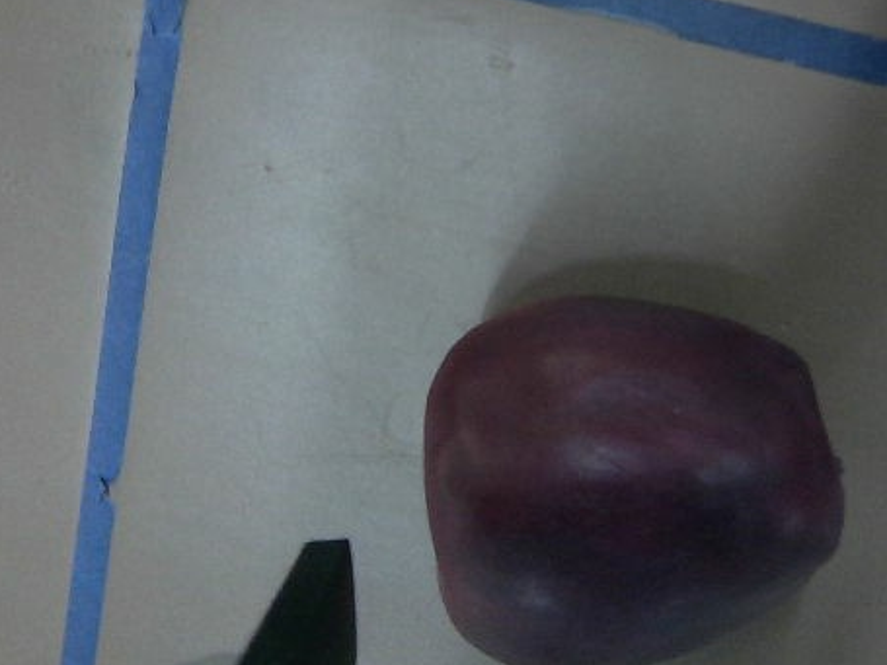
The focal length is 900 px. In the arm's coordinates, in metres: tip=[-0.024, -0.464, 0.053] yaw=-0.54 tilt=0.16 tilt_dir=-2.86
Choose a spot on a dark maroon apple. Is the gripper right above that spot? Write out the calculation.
Dark maroon apple: at (632, 467)
Where the gripper would land: (624, 527)
Error right in the image ≈ 0.001 m
Error up in the image ≈ 0.011 m
Image right, in the arm's axes = (cos(yaw), sin(yaw)) = (cos(-0.54), sin(-0.54)) = (0.858, -0.514)
Image up, in the arm's axes = (-sin(yaw), cos(yaw)) = (0.514, 0.858)
Move = error right × image right + error up × image up = 0.001 × (0.858, -0.514) + 0.011 × (0.514, 0.858) = (0.007, 0.009) m
Target = tip + move = (-0.024, -0.464) + (0.007, 0.009) = (-0.017, -0.455) m
Length of the move = √(0.007² + 0.009²) = 0.011 m
Lined up (within 0.02 m)? 0.011 < 0.02, so yes
